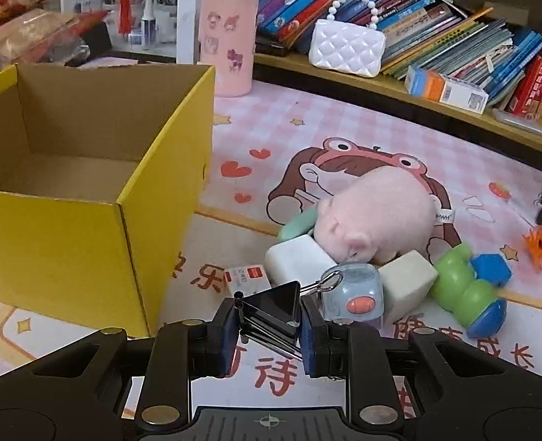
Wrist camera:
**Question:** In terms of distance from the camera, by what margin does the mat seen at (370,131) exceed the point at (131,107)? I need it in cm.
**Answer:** 17.3

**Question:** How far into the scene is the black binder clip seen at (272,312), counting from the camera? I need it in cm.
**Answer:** 13.2

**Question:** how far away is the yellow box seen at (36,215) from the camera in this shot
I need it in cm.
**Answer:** 17.5

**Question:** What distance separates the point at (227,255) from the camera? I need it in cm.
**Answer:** 32.0

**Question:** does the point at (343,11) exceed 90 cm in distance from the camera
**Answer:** No

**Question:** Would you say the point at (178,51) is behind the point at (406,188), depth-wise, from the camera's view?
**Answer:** Yes

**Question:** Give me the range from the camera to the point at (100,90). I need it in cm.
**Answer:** 36.0

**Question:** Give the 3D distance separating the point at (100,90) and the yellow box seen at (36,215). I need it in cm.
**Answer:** 23.9

